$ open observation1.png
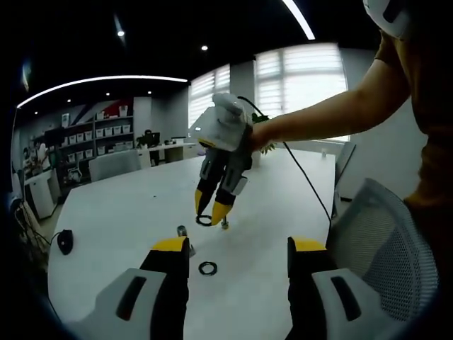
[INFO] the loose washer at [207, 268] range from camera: 0.235 m.
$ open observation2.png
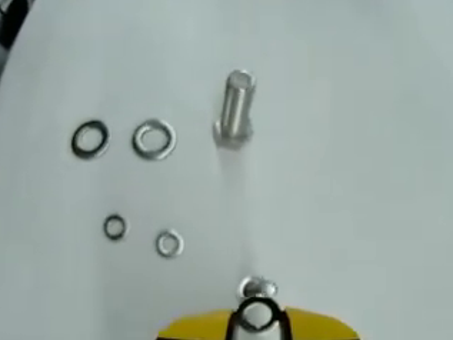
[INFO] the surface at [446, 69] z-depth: 0.317 m.
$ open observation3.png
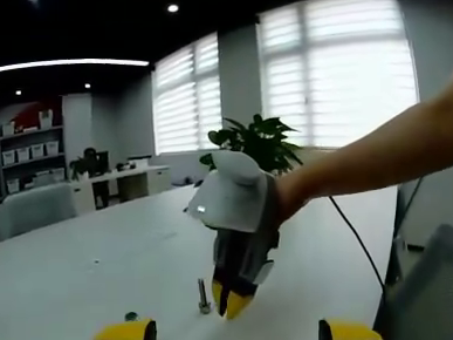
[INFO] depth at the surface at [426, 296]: 0.212 m.
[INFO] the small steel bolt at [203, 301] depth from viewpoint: 0.337 m.
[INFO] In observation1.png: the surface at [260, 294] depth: 0.178 m.
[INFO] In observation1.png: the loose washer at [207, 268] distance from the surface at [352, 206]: 0.360 m.
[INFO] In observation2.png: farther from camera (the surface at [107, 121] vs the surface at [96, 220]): The surface at [107, 121].
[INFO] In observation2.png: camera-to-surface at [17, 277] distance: 0.181 m.
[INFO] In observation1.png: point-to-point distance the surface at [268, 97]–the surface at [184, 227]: 2.811 m.
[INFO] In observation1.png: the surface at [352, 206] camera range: 0.281 m.
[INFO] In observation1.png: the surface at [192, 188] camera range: 0.638 m.
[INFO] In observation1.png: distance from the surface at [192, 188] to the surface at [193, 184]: 0.050 m.
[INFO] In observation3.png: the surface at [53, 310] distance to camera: 0.318 m.
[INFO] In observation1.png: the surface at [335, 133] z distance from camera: 0.236 m.
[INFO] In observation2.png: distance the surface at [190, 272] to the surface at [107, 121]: 0.139 m.
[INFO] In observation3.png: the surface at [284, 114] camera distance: 2.726 m.
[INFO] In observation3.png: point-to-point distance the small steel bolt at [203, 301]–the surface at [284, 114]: 2.627 m.
